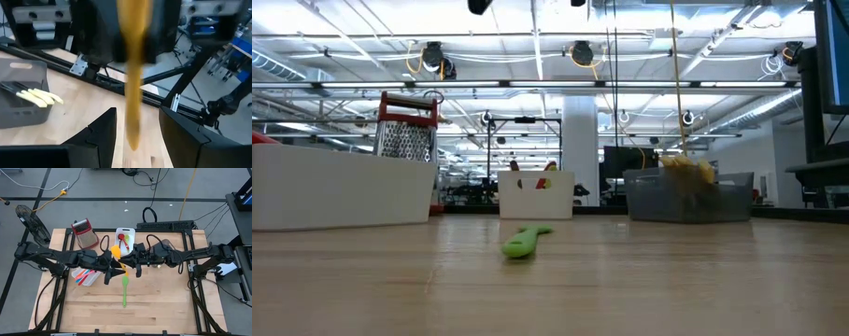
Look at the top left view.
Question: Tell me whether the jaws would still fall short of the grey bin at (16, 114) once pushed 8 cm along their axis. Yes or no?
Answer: yes

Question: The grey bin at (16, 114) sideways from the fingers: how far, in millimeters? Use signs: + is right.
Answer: -250

